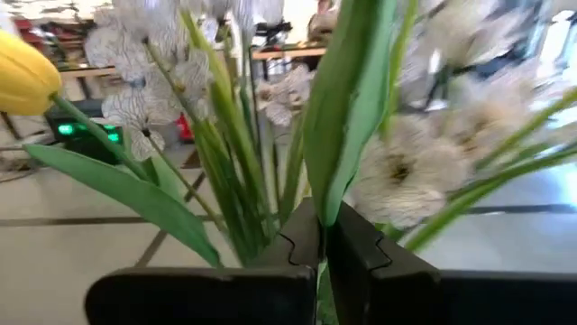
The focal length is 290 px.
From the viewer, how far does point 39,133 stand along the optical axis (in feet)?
10.36

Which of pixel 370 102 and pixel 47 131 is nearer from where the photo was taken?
pixel 370 102

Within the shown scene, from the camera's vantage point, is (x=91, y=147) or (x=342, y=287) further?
(x=91, y=147)

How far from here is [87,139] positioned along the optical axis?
270.0cm

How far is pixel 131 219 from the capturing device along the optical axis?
78.72 inches

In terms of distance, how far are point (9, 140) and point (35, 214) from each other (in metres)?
1.72

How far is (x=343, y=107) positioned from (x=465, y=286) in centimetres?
5.8

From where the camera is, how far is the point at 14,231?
6.402 feet

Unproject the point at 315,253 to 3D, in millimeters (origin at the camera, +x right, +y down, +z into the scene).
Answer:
(6, 20, 67)

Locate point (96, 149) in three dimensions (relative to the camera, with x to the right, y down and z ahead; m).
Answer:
(-1.837, -0.156, 2.738)

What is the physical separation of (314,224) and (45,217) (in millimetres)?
2692

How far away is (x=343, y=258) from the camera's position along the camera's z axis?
2.85 inches

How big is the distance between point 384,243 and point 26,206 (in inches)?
118.23

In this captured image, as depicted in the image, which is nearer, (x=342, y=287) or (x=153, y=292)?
(x=153, y=292)

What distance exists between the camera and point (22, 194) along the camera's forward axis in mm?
2394

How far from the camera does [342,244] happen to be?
0.244 feet

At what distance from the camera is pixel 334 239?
0.263ft

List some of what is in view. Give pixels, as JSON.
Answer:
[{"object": "green leafy stem", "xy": [341, 195]}, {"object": "white sprays", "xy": [396, 176]}]
